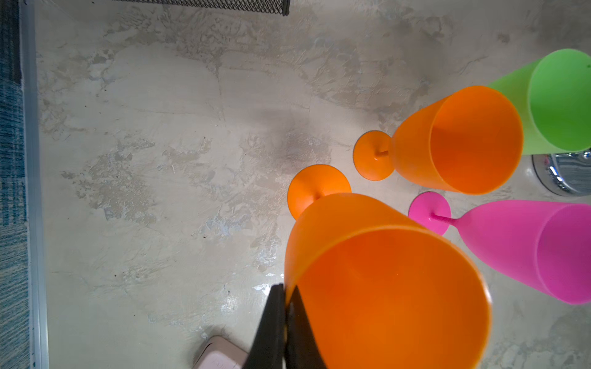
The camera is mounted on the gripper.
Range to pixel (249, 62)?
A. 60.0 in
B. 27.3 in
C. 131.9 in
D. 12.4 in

D

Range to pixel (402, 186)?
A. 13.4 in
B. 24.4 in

A

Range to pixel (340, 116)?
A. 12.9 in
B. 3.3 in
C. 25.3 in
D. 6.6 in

A

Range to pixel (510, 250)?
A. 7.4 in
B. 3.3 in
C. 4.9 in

A

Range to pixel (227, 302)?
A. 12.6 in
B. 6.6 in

A

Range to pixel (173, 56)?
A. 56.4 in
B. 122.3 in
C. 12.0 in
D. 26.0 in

C

